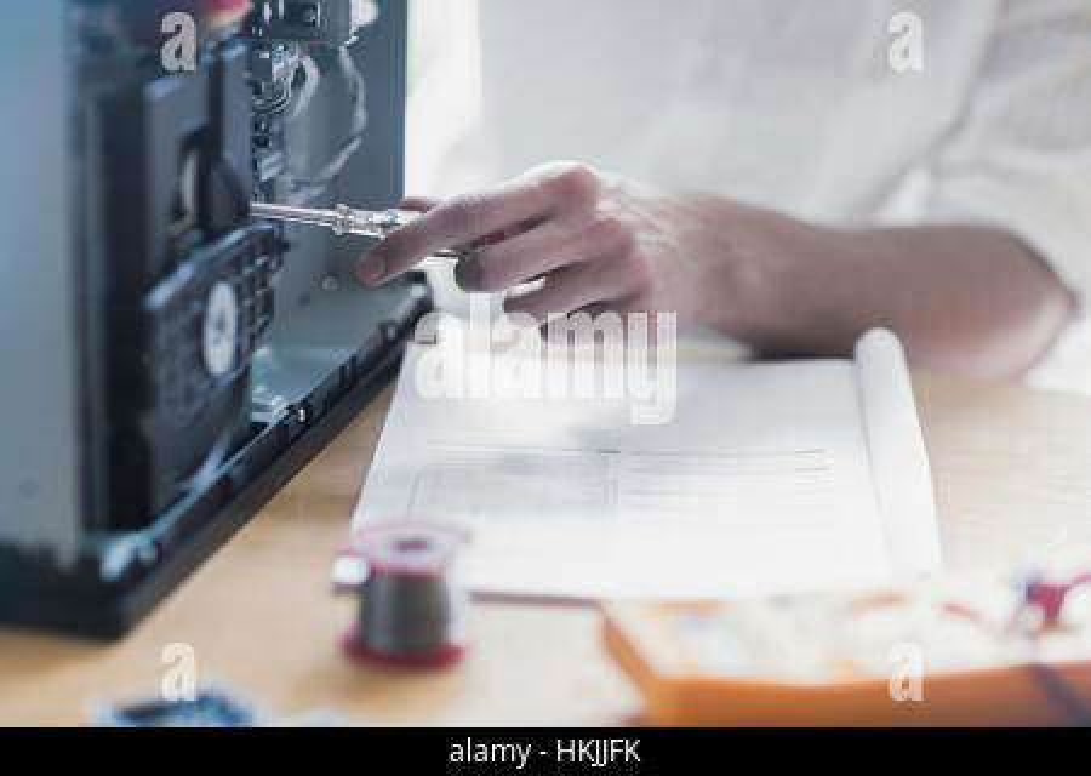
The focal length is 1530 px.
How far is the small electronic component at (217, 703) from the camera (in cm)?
63.2
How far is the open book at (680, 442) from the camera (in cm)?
86.1
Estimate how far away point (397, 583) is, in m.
0.684
